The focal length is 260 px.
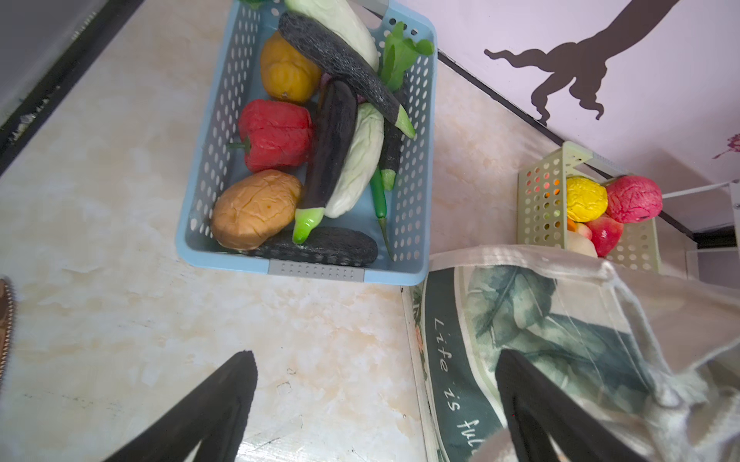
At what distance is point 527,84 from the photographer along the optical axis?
0.460m

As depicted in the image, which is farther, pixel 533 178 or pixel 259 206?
pixel 533 178

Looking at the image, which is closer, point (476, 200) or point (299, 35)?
point (299, 35)

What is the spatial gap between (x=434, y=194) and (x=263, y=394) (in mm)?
303

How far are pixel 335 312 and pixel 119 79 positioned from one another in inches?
12.47

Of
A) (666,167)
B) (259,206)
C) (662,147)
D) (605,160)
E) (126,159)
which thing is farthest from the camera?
(666,167)

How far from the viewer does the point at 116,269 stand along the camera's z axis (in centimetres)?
23.3

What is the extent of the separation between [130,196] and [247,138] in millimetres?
124

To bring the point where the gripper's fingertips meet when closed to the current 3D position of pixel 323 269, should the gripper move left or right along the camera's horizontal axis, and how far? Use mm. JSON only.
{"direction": "left", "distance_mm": 41}

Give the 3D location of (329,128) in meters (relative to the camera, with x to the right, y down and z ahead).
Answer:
(-0.042, -0.083, 0.250)

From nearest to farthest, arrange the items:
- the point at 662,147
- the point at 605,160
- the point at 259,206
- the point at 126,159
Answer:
the point at 259,206
the point at 126,159
the point at 605,160
the point at 662,147

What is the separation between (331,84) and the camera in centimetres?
25.7

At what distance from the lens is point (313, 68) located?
28.1 centimetres

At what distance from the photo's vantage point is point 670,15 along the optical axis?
0.333 metres

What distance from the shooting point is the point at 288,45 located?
0.262 metres

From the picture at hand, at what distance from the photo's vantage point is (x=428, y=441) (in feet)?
0.993

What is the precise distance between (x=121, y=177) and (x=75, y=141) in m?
0.047

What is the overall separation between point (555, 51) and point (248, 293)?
544 millimetres

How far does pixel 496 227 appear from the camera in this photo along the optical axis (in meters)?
0.402

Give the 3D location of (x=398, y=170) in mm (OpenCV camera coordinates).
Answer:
(33, -60, 335)

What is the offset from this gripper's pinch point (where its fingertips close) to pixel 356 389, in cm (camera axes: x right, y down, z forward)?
(-1.8, 12.6, 19.4)

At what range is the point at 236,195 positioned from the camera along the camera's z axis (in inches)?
8.88

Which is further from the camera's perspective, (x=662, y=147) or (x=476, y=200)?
(x=662, y=147)

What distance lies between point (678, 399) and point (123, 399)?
1.223 feet

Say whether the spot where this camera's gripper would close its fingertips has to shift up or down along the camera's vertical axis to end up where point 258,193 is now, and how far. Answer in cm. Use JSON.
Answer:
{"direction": "up", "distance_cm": 7.3}

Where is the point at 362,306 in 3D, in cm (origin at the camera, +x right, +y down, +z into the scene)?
(-1.3, 9.6, 30.7)

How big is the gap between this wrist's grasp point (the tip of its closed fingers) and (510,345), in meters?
0.133
